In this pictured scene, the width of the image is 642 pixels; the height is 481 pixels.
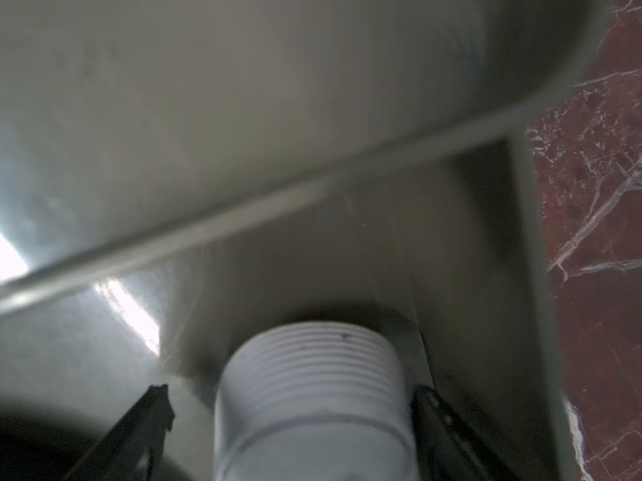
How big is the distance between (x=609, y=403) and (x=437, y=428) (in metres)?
0.34

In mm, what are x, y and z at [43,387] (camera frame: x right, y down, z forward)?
(-87, 43, 96)

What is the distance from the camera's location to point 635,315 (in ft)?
1.03

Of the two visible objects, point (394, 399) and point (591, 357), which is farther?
point (591, 357)

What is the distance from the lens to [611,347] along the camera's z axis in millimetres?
316

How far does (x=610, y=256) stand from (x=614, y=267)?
0.01 meters

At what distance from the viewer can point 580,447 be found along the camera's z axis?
330mm

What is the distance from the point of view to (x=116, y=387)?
0.335ft

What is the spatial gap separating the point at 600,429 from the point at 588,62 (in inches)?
11.63

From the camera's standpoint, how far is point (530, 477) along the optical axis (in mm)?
91

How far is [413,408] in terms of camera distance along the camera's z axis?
0.325 feet

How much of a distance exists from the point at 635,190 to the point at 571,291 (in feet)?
0.30

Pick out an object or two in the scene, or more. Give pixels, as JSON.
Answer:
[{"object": "white mouse", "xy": [313, 424]}]

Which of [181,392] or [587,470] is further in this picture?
[587,470]

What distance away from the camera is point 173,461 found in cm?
11.7

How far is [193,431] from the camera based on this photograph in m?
0.12

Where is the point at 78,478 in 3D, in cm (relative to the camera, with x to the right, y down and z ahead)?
(-4.7, 4.3, 6.1)

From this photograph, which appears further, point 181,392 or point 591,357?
point 591,357
